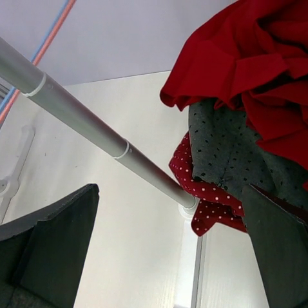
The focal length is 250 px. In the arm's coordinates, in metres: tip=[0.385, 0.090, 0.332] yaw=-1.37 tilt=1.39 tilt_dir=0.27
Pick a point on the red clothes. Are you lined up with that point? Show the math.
Red clothes: at (273, 58)
Spot straight below the gripper: (241, 256)
Error right in the image ≈ 0.093 m
Error up in the image ≈ 0.200 m
Image right, in the arm's axes = (cos(yaw), sin(yaw)) = (cos(-1.37), sin(-1.37)) = (0.199, -0.980)
Image up, in the arm's axes = (-sin(yaw), cos(yaw)) = (0.980, 0.199)
Move = error right × image right + error up × image up = 0.093 × (0.199, -0.980) + 0.200 × (0.980, 0.199) = (0.215, -0.051) m
Goal = tip + move = (0.385, 0.090) + (0.215, -0.051) = (0.600, 0.039) m
Distance to move = √(0.215² + (-0.051)²) = 0.221 m
Lined up (within 0.02 m)? 0.221 ≥ 0.02, so no
